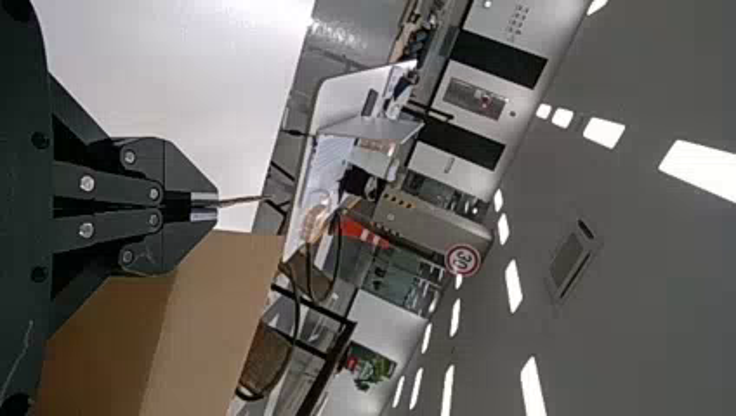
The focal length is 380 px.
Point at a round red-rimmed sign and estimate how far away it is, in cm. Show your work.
Pixel: (464, 255)
Edges: (446, 254), (479, 265)
Span in the image = sqrt((479 - 446)**2 + (265 - 254)**2) = 35 px
True span ~ 48.1 cm
Depth = focal length * true span / span in the image = 380 * 48.1 / 35 = 522.2 cm
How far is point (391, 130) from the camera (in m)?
1.169
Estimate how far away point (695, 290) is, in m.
2.193
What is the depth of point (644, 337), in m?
2.439
